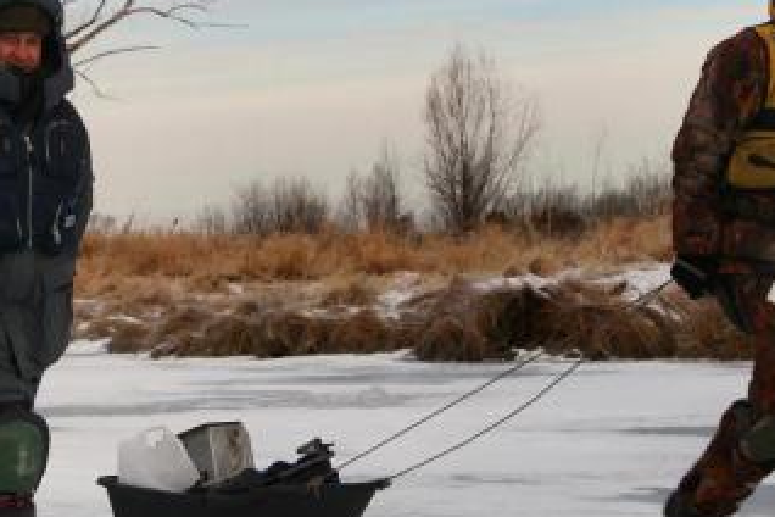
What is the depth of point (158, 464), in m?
7.344
